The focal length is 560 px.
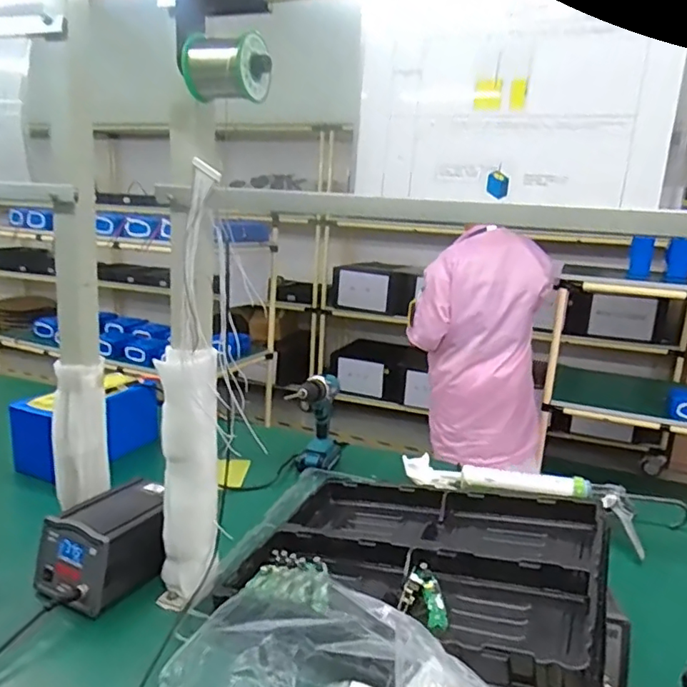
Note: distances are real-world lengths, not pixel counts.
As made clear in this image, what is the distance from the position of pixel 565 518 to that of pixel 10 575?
0.805 meters

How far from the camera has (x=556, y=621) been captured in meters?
0.641

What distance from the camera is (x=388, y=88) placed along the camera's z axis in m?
0.580

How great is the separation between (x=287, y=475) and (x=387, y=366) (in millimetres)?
1843

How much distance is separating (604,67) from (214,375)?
564 mm

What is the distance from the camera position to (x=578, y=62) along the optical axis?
0.510 m

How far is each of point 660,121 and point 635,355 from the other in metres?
2.391

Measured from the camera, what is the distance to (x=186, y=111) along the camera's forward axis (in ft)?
2.215

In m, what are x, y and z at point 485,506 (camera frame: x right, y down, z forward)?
(0.221, 0.254, 0.867)

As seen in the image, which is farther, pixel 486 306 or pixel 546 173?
pixel 486 306

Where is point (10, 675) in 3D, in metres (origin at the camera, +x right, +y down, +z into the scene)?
(-0.382, 0.381, 0.638)

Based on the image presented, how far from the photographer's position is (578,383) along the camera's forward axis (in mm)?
2281

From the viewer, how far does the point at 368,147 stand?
0.599 metres

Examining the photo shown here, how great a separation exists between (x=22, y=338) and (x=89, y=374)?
170.1 centimetres

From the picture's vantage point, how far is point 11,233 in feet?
7.389

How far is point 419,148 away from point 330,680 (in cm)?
58.4

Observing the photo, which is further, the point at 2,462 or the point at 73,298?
the point at 2,462

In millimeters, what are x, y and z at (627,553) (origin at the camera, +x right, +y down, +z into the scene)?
(472, 348, 925)

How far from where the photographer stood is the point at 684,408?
1.780 meters

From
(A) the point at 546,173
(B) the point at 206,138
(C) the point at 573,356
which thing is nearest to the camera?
(A) the point at 546,173

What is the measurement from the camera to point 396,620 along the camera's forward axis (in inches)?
20.13

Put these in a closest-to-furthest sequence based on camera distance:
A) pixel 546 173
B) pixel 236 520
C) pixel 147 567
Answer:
pixel 546 173 → pixel 147 567 → pixel 236 520

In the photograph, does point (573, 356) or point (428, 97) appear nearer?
point (428, 97)
